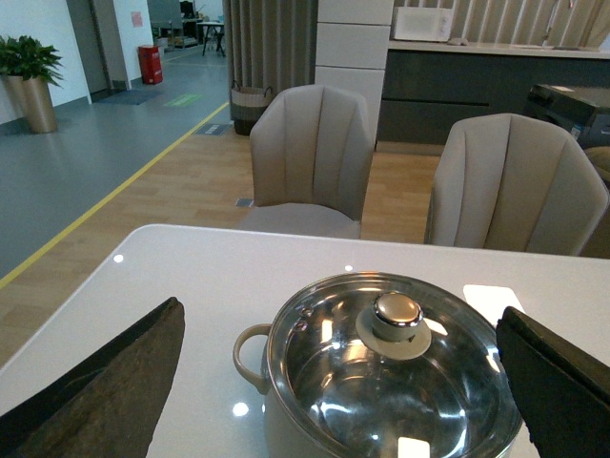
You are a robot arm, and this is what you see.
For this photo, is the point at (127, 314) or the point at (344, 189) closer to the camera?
Should be the point at (127, 314).
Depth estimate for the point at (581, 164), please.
It's roughly 103.1 cm from the lens.
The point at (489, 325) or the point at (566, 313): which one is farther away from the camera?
The point at (566, 313) is further.
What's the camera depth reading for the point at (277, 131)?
Roughly 144.4 cm.
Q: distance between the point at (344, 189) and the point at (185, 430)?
Somewhere around 114.8 cm.
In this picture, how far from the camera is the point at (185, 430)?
The point at (185, 430) sits about 43.4 cm away.
